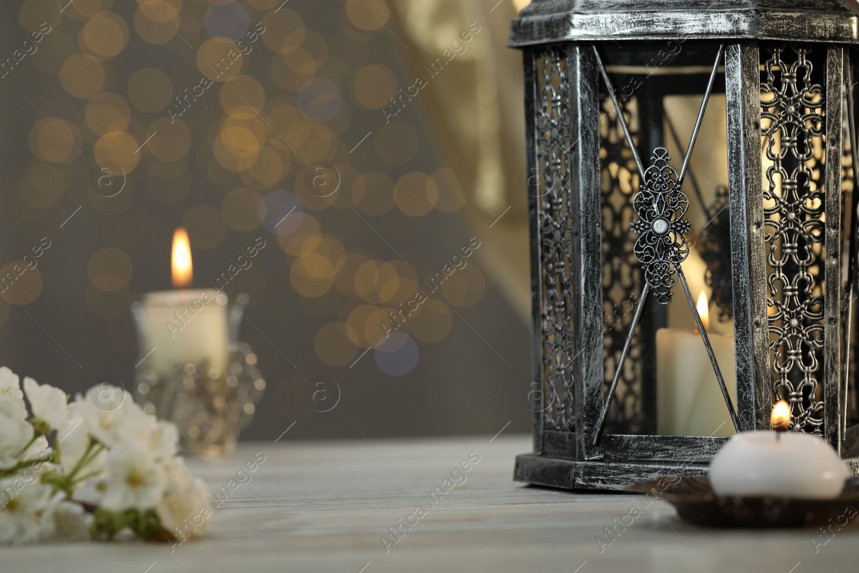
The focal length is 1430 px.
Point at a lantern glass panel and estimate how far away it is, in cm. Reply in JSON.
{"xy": [668, 316], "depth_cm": 63.7}
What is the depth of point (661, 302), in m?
0.63
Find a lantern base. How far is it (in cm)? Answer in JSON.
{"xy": [595, 472], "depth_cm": 62.3}
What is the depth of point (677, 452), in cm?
61.7
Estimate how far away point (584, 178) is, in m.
0.63
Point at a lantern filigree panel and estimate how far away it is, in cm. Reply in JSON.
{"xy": [794, 227], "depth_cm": 62.4}
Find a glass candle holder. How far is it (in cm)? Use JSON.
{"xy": [197, 369], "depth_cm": 80.0}
